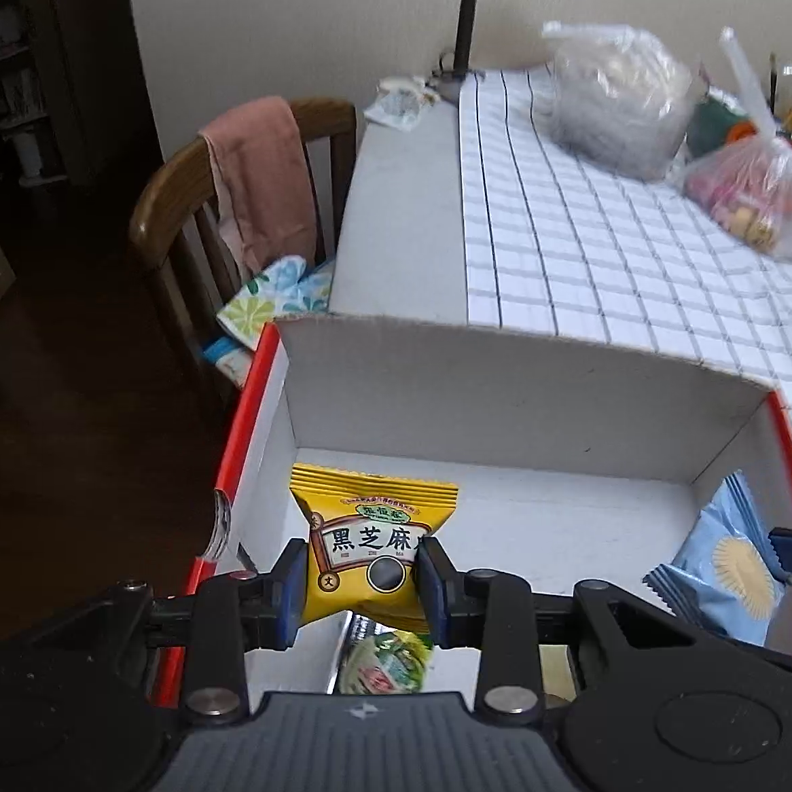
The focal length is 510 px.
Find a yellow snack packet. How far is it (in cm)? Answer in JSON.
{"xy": [366, 521], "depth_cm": 14.5}
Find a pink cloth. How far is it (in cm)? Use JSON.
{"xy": [257, 153], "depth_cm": 60.2}
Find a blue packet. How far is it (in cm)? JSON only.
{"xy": [725, 582], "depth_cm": 13.4}
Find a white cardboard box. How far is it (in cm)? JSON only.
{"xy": [585, 456], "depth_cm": 28.9}
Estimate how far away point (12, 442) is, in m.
1.187
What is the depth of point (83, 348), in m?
1.391
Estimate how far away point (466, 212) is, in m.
0.475
